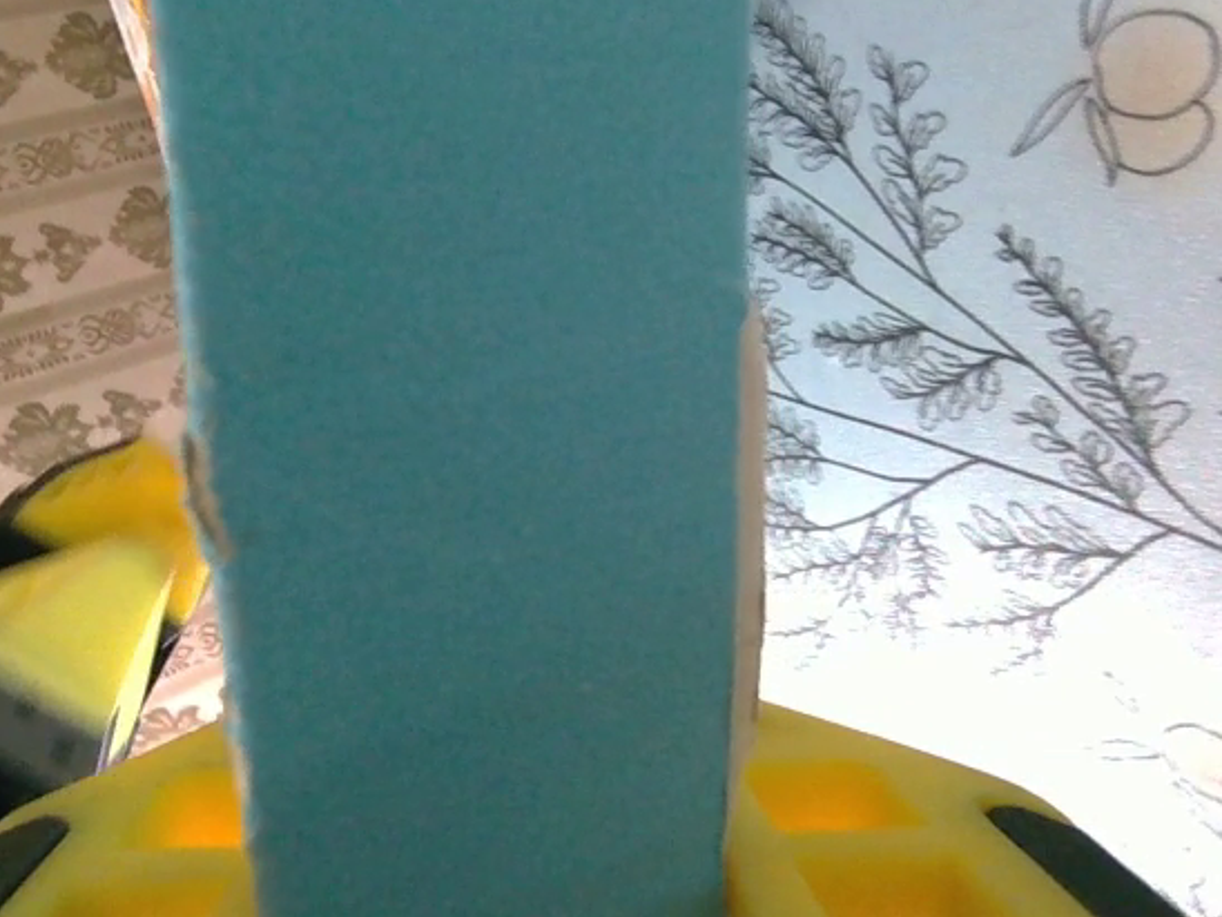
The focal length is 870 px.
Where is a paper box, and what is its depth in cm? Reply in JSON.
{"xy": [467, 362], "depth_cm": 4.9}
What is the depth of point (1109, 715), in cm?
9.6
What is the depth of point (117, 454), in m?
0.250
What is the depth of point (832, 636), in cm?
13.6
